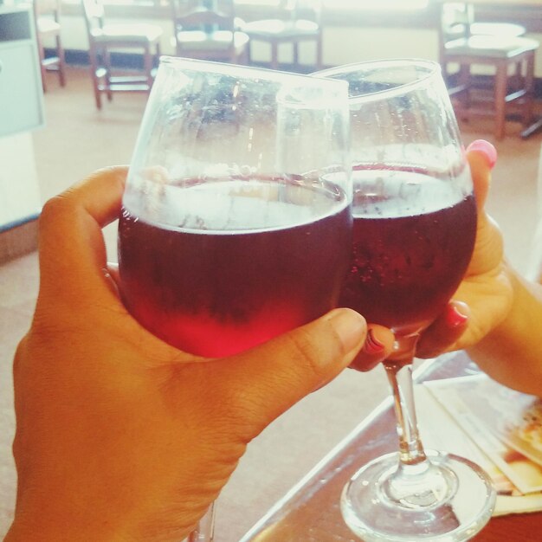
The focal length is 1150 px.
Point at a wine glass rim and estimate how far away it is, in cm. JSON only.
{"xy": [239, 68], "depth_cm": 37.6}
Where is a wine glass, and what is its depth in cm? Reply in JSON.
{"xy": [409, 287], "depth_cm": 41.8}
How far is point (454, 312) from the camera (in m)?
0.491
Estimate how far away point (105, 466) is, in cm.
39.5
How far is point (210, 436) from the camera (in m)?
0.397
